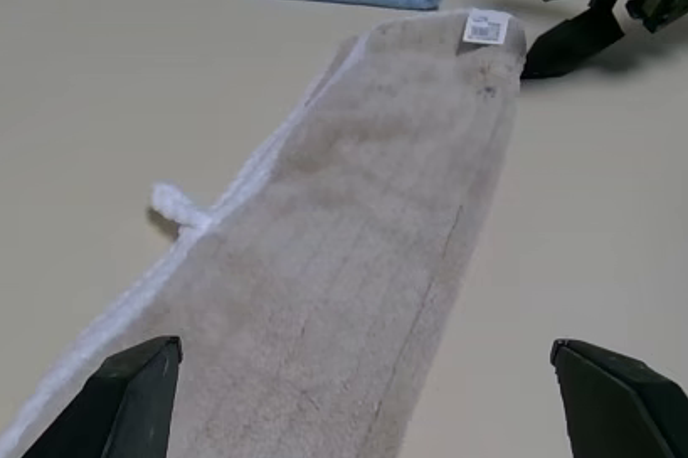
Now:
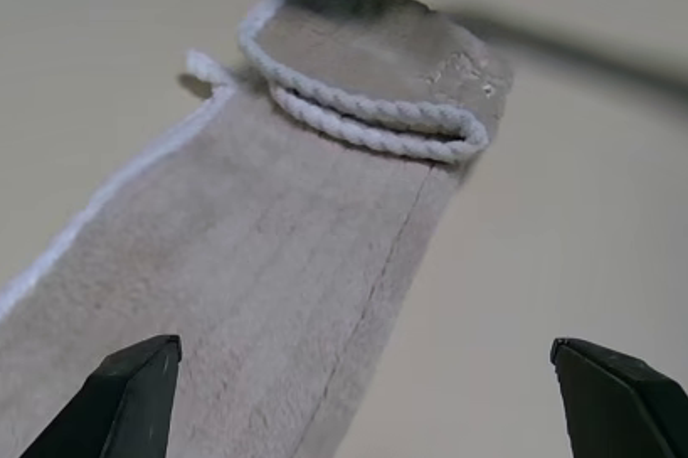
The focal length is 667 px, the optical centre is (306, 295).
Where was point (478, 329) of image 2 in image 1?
[525, 356]
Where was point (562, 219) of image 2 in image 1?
[593, 233]
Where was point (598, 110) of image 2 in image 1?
[614, 115]
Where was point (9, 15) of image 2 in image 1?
[39, 103]
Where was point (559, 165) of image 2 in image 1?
[583, 178]
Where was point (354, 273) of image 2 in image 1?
[397, 317]
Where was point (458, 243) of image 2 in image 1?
[494, 271]
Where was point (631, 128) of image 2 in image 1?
[650, 130]
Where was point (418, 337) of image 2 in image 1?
[467, 372]
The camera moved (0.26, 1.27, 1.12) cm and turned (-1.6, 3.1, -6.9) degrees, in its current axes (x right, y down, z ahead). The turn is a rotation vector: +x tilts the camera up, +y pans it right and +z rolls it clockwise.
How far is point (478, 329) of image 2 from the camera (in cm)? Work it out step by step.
Same point in image 1: (525, 356)
Lens distortion: small
Without the rotation = (525, 356) rotated by (1.6, -3.1, 6.9) degrees = (478, 360)
Disparity in y = 360 - 329 = 31 px
Pixels from centre = 360 - 295 = 65 px
Depth = (focal length · move down - pixels from centre · move ahead) / disparity = (667 · 1.27 - 65 · 1.12) / 31 = (847.09 - 72.8) / 31 = 774.29 / 31 = 25.0 cm
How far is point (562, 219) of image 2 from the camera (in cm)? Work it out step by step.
Same point in image 1: (593, 233)
Lens distortion: small
Without the rotation = (593, 233) rotated by (1.6, -3.1, 6.9) degrees = (558, 248)
Disparity in y = 248 - 219 = 29 px
Pixels from centre = 248 - 295 = -47 px
Depth = (focal length · move down - pixels from centre · move ahead) / disparity = (667 · 1.27 - (-47) · 1.12) / 29 = (847.09 - (-52.64)) / 29 = 899.73 / 29 = 31.0 cm
